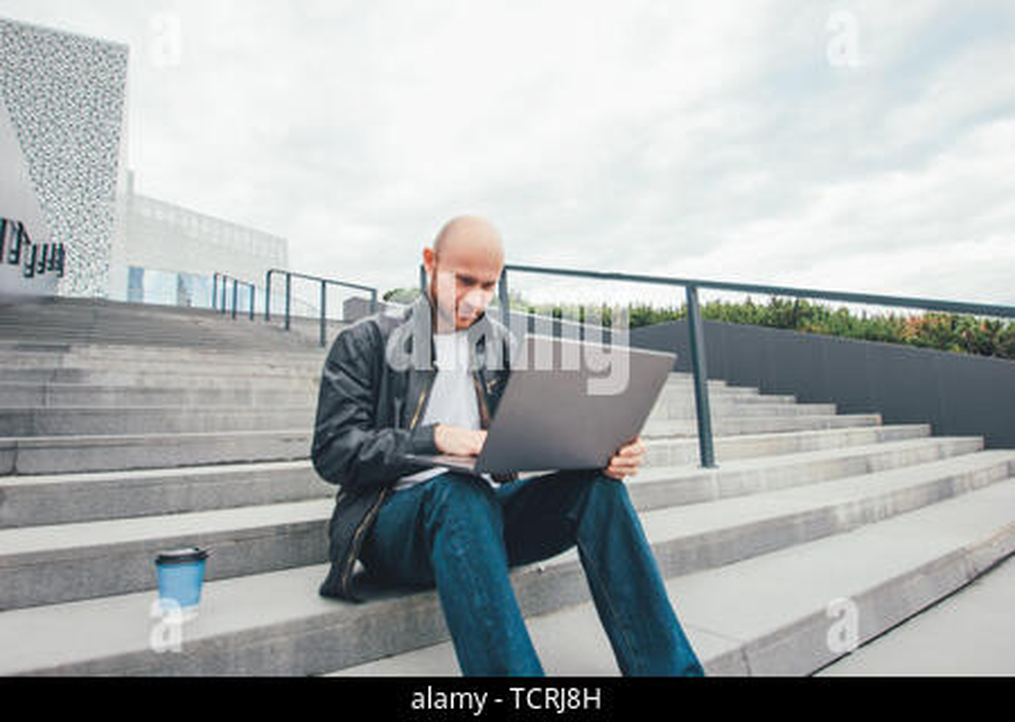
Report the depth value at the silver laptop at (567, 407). 1.1m
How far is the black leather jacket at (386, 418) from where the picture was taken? 1.3m
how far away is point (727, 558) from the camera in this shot 1.8m
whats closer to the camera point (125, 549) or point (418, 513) point (418, 513)
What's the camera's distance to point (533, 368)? 1.0m
